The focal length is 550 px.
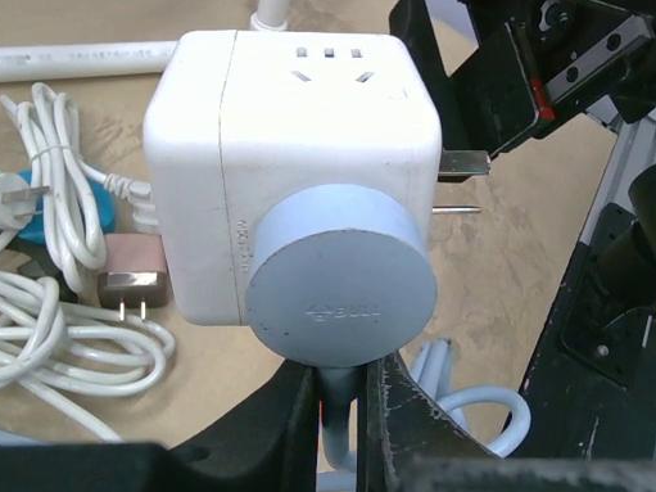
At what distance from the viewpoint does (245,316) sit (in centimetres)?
11.9

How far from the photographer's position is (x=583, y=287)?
0.474 metres

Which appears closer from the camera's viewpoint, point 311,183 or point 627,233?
point 311,183

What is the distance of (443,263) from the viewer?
1.522 ft

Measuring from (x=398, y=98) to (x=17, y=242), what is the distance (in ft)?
1.146

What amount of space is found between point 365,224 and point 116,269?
0.305 metres

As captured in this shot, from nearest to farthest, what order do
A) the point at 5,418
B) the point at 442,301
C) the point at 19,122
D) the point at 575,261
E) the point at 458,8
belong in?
the point at 5,418 → the point at 19,122 → the point at 442,301 → the point at 575,261 → the point at 458,8

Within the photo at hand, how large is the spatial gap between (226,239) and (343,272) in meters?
0.025

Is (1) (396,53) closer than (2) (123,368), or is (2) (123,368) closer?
(1) (396,53)

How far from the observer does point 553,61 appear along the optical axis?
0.231 m

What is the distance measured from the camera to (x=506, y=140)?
231 mm

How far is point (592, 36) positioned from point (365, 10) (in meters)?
0.475

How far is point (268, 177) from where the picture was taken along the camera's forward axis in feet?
0.332

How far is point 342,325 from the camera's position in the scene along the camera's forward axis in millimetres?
105

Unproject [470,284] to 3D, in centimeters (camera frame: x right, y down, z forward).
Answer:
(12.1, 3.2, 45.8)

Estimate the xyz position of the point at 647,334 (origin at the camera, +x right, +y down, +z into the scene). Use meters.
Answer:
(0.284, 0.079, 0.463)

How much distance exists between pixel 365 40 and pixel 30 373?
28.2 centimetres

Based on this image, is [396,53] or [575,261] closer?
[396,53]

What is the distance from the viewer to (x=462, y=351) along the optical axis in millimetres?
421

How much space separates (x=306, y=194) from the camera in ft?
0.332

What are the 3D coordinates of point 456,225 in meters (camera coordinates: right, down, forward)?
(0.117, -0.019, 0.492)

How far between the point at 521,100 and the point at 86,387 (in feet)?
0.912

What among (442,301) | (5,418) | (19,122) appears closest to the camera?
(5,418)
